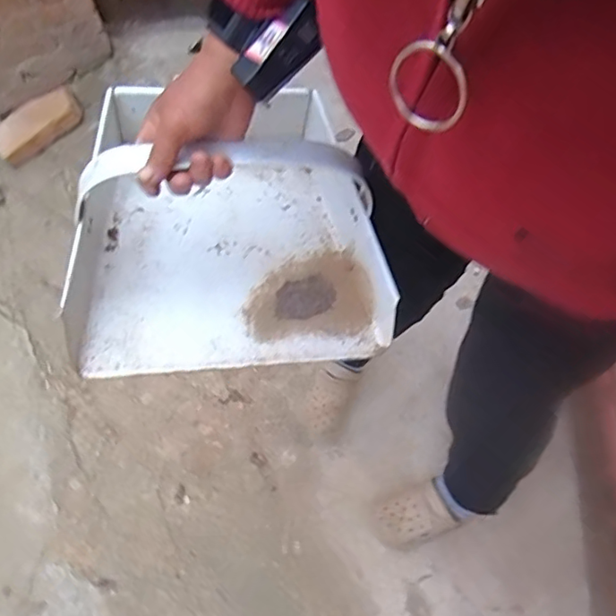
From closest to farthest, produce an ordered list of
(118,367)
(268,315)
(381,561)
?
(118,367) → (268,315) → (381,561)

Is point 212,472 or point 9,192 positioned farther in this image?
point 9,192

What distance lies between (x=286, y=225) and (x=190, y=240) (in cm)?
10.9

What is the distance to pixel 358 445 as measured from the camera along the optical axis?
1131mm

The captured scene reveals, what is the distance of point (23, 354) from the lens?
1400 mm

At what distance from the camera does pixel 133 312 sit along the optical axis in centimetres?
51.6

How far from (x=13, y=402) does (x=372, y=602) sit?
952 millimetres

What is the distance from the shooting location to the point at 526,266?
22.8 centimetres

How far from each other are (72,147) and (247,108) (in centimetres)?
153.9

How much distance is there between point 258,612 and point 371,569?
22.8 cm

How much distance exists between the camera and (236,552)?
1100 mm

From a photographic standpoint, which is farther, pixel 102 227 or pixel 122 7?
pixel 122 7

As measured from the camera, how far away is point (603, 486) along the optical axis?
963 millimetres

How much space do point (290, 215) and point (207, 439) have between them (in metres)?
0.73

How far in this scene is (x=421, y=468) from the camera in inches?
43.63

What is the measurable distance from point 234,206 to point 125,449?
829mm

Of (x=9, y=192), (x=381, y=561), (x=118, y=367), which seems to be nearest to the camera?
(x=118, y=367)

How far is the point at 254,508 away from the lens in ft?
3.72

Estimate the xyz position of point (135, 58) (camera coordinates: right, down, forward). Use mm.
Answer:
(-571, -826, 1836)

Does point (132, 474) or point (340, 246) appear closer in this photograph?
point (340, 246)

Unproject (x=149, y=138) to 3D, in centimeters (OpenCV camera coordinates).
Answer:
(-13.1, -14.0, 45.7)

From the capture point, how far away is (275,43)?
37.5 cm

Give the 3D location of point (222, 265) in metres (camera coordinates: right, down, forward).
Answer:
(-0.088, -0.044, 0.570)
